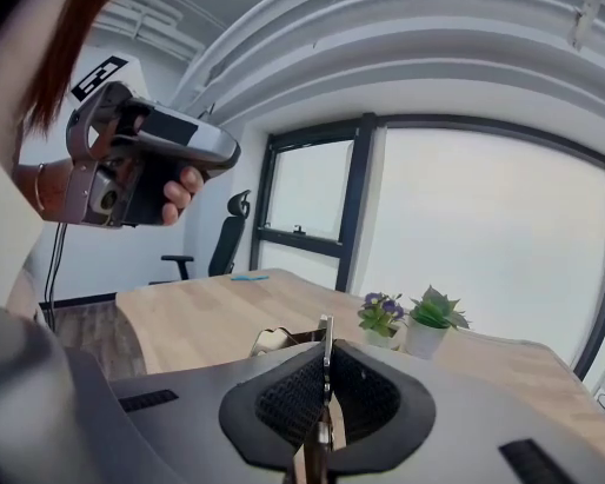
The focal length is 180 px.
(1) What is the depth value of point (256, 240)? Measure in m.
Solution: about 1.583 m
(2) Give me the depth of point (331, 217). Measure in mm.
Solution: about 1192 mm
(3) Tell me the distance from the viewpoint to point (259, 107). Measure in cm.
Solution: about 124.7 cm
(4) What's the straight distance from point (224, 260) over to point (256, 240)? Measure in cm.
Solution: about 54.9 cm
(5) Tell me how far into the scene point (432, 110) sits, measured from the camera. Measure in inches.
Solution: about 28.2 in
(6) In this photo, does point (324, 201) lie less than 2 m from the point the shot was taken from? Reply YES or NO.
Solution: YES
